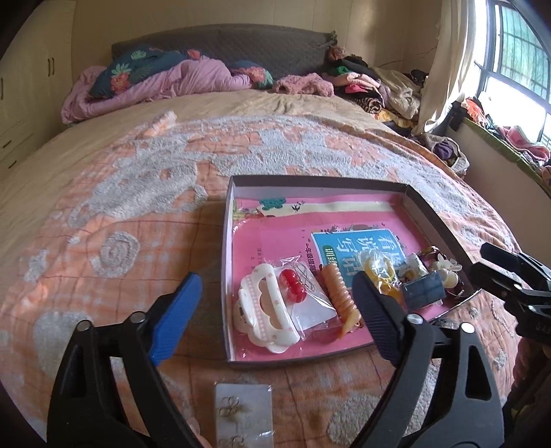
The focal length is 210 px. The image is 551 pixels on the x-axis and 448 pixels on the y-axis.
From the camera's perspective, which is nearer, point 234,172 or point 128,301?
point 128,301

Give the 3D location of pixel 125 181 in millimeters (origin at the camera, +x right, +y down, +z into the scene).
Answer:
(-273, -71, 313)

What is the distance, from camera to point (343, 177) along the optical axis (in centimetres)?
29.9

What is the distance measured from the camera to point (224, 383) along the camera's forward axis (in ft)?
0.40

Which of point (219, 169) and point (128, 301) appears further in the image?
point (219, 169)

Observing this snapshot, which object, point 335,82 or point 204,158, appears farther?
point 335,82

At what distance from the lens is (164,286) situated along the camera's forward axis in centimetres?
18.0

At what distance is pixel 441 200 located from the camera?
0.37 m

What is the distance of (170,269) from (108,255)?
9.4 cm

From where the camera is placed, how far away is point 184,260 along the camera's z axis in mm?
206

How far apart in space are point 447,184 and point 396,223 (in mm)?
317

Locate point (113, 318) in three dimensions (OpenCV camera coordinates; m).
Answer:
(-0.154, 0.094, 0.142)

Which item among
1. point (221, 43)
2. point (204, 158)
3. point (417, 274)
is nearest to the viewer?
point (417, 274)

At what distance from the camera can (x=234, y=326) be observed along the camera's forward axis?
0.16m

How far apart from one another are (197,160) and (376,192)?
0.32 metres

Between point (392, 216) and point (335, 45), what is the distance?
196.6cm

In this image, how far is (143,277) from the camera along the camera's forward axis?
0.18m

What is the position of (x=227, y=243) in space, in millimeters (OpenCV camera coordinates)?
(-45, 22, 197)

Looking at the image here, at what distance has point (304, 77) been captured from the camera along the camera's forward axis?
120.2 centimetres

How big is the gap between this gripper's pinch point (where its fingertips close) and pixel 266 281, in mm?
43

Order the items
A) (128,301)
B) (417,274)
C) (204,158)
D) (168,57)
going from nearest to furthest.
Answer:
(128,301) < (417,274) < (204,158) < (168,57)

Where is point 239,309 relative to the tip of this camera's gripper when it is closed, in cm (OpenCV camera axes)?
(-2.7, 3.6, 2.6)

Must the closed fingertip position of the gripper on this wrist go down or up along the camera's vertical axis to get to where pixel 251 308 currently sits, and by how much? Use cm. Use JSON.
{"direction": "down", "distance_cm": 3.2}

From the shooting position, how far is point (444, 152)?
108.5 cm

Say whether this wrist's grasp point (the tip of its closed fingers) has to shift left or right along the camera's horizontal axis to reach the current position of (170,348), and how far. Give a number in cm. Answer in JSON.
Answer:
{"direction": "left", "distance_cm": 4.0}

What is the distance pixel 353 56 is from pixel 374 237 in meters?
2.02

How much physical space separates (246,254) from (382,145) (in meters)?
0.57
